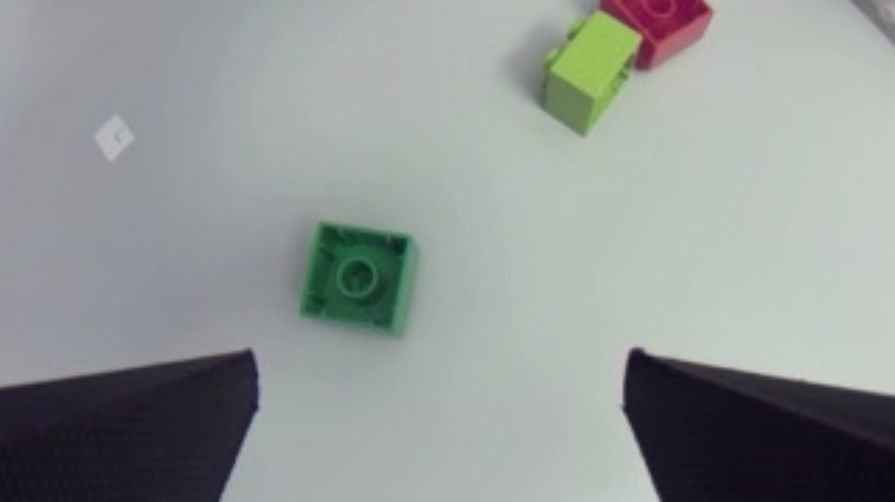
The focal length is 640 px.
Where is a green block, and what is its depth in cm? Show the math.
Pixel: (366, 259)
Endpoints: (351, 323), (369, 229)
Span in the image = sqrt((369 - 351)**2 + (323 - 229)**2) = 96 px
True span ~ 3.2 cm
Distance from the camera = focal length * true span / span in the image = 640 * 3.2 / 96 = 21.3 cm
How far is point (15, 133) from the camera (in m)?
0.259
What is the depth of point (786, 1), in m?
0.246
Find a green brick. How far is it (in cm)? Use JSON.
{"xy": [582, 65], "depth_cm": 20.7}
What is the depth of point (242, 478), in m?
0.203
